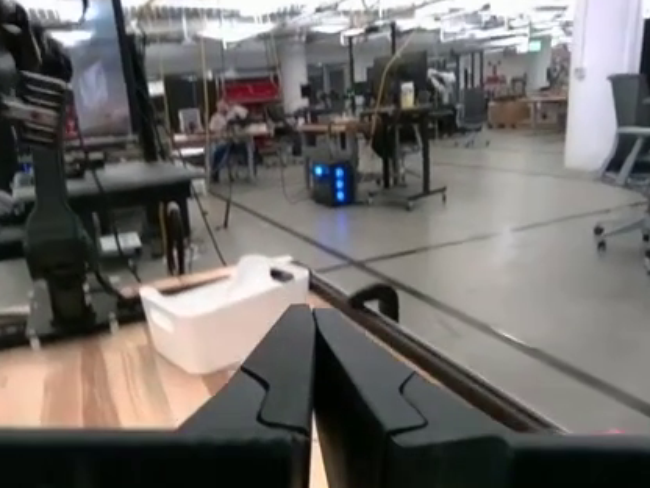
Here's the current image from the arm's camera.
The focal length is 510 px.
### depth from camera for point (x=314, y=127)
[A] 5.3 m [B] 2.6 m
[A]

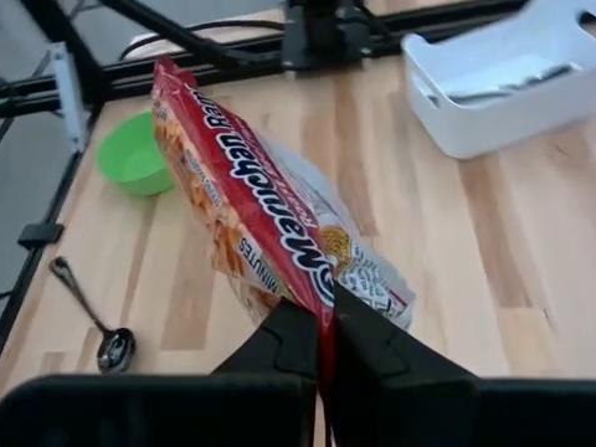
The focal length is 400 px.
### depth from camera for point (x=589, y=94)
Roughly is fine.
0.4 m.

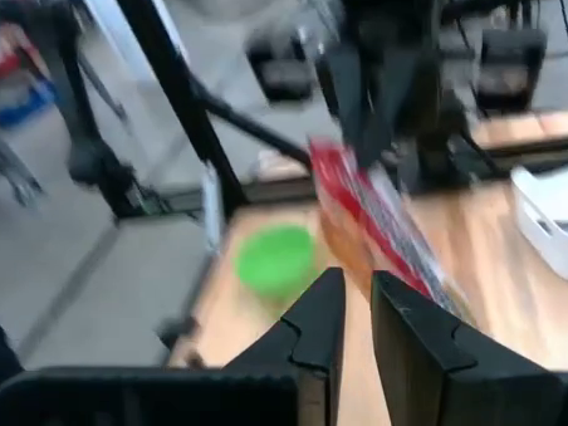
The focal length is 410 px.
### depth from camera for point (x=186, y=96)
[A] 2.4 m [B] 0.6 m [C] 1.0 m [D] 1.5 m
[B]

